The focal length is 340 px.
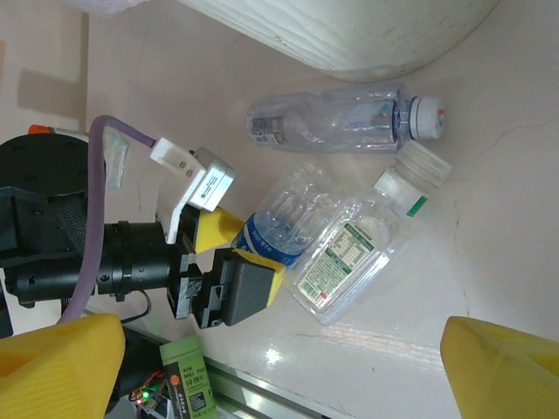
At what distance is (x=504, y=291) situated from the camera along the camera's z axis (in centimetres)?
25.5

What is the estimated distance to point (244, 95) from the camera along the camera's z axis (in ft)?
1.361

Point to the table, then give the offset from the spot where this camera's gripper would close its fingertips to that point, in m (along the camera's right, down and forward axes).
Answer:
(490, 219), offset (0.162, -0.026, 0.167)

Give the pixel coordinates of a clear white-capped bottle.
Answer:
(336,120)

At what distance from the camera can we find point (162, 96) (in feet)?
1.698

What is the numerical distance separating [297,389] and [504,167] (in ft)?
0.957

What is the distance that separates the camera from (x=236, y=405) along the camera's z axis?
1.384ft

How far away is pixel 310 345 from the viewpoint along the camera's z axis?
1.169 feet

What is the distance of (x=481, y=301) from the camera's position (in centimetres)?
26.4

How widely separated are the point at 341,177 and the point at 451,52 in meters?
0.139

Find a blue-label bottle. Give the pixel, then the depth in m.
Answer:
(284,219), 0.302 m

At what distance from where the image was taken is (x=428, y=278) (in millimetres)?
287

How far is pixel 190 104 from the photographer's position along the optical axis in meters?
0.477

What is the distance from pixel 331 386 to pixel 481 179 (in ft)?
0.783

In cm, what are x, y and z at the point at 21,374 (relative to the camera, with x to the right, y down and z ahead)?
(-4.7, 3.0, 6.2)

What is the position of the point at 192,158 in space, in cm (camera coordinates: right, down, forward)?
(-6.0, -3.6, 24.2)

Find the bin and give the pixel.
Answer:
(349,35)

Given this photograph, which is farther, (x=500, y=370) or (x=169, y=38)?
(x=169, y=38)

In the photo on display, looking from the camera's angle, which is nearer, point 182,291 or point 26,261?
point 26,261

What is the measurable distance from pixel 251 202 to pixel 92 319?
32.5 cm

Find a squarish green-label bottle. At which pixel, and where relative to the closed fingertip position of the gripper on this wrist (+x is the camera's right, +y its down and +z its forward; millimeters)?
(349, 252), offset (55, 0, 173)

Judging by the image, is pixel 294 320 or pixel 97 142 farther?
pixel 294 320

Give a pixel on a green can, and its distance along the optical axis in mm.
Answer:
(188, 384), 413 mm
